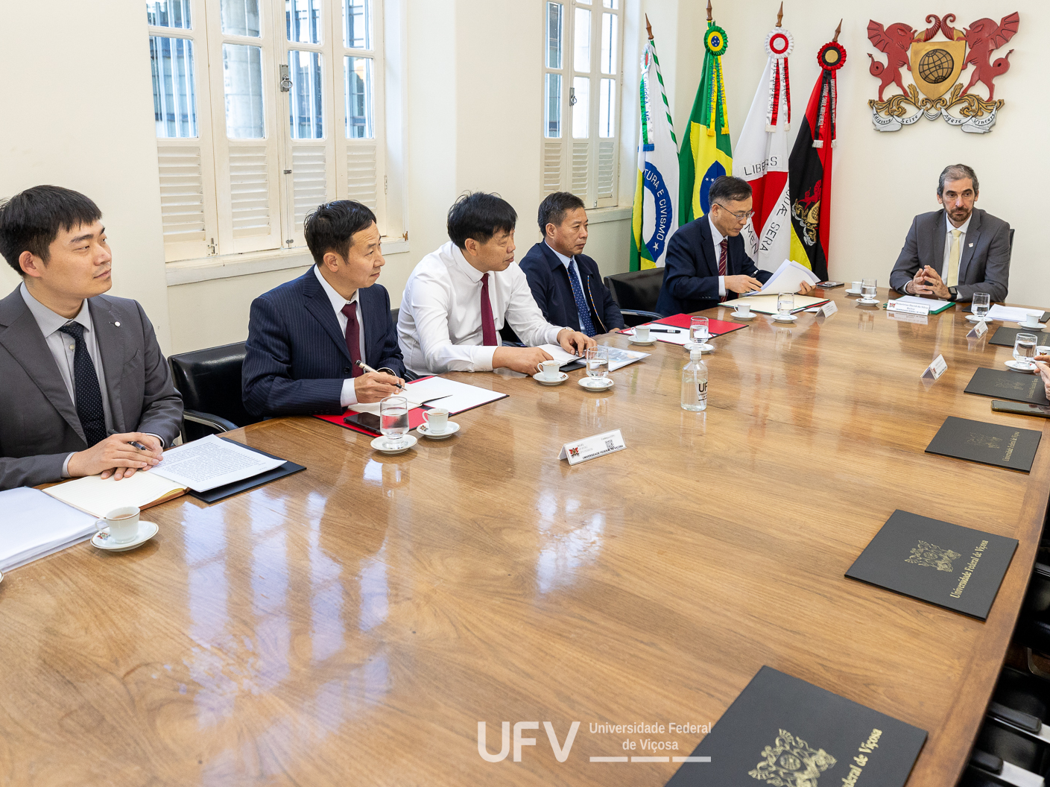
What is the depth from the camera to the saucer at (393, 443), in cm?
188.3
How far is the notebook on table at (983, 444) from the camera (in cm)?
204.5
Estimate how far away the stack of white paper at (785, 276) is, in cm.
421.9
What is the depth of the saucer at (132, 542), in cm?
142.3
